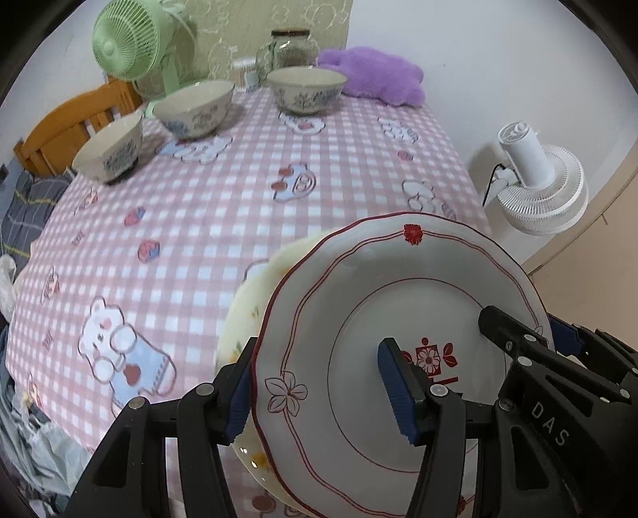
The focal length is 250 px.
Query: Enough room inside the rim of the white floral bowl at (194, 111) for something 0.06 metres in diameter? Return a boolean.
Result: True
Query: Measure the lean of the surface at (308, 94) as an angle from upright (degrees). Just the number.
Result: 15
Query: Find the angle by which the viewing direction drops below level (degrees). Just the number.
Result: 59
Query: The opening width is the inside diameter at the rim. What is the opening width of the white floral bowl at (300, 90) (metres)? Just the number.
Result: 0.11
